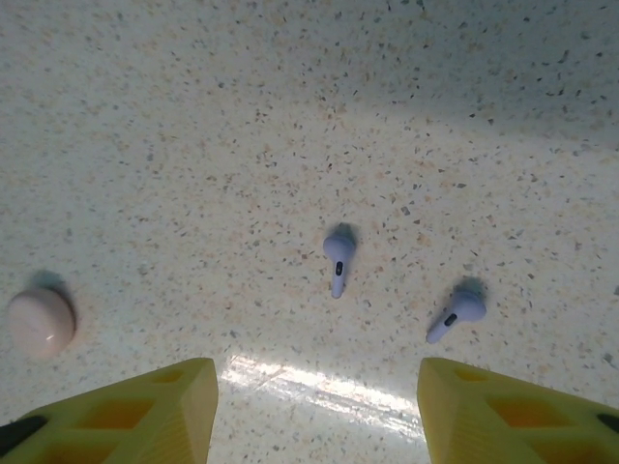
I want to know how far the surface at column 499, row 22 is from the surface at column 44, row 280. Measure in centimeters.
32.0
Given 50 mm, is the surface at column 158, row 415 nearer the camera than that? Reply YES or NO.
NO
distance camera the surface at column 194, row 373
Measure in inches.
3.2
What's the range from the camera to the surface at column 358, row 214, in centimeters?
19.5
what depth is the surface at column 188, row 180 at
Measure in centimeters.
22.3
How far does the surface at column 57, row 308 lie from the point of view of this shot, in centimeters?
25.3
